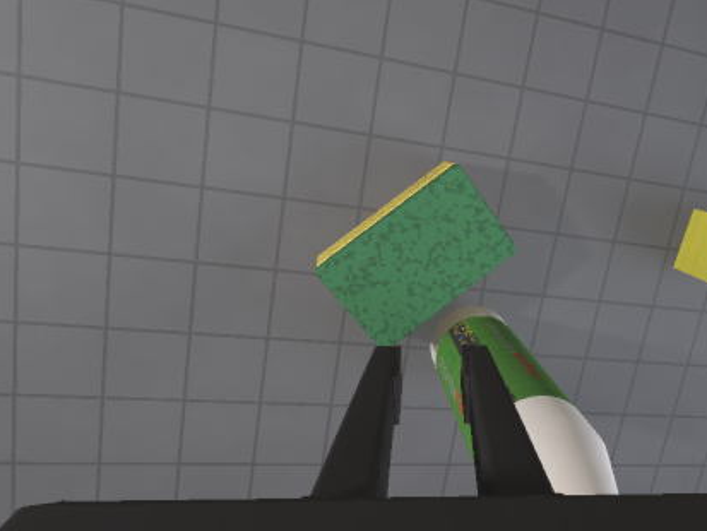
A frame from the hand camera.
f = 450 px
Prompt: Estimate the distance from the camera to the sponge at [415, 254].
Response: 23.4 cm

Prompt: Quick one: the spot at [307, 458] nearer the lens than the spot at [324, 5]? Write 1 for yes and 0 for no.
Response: 0

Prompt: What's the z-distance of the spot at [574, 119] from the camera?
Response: 23.9 cm

